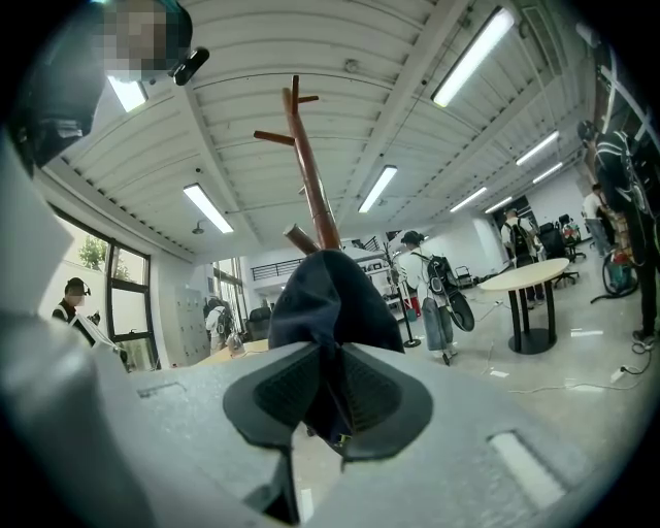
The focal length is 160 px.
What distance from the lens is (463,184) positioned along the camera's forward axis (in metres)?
2.97

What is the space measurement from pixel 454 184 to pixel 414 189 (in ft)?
3.87

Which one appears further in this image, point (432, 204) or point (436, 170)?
point (432, 204)

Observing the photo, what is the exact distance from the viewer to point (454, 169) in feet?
7.66

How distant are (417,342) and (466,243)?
4.02m

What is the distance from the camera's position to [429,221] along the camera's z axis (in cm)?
457.5

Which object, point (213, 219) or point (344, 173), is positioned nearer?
point (213, 219)

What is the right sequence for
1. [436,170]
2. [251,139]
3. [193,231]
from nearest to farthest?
[251,139], [193,231], [436,170]

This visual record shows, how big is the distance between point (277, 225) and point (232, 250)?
4.445ft

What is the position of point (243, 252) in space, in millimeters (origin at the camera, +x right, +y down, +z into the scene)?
(-2168, -375, 3516)

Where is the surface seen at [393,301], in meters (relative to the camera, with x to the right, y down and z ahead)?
(1.520, 0.853, 3.687)

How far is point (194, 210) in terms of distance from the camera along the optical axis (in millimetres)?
1958

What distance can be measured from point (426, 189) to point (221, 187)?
12.846ft

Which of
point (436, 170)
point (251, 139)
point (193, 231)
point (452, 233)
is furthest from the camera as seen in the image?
point (452, 233)

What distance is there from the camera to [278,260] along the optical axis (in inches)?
206.82

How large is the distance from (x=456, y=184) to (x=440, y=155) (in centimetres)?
144.6

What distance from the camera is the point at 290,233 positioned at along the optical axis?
0.15 m

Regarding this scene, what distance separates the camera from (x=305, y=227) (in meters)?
3.71

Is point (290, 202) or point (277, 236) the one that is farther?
point (277, 236)

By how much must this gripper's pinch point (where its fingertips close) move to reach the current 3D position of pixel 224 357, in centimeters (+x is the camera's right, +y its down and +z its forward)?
(-103.3, 81.4, 109.6)

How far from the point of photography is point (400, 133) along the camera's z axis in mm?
1620

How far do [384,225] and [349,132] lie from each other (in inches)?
127.96

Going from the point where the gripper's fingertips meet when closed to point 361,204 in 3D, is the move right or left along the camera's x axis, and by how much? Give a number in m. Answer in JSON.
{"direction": "right", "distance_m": 0.524}

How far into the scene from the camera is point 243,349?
1.39m

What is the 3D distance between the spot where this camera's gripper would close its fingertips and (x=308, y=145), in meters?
0.32

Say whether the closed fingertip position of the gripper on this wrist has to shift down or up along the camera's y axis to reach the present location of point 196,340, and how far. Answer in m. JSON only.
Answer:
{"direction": "down", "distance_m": 1.345}

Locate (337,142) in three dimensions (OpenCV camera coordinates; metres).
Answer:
(0.068, -1.576, 1.662)
